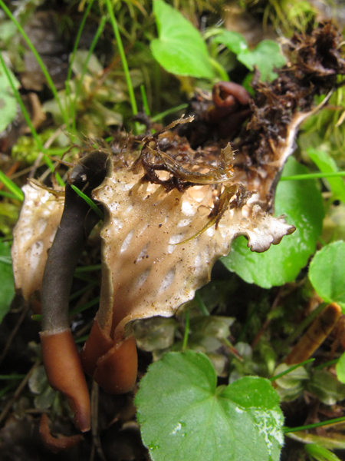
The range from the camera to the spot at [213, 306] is 3.7 in.
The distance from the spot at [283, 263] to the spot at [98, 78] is 2.8 in.
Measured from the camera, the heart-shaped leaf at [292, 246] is 3.5 in away.
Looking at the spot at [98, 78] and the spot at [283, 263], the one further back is the spot at [98, 78].
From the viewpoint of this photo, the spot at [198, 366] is 3.1 in away.
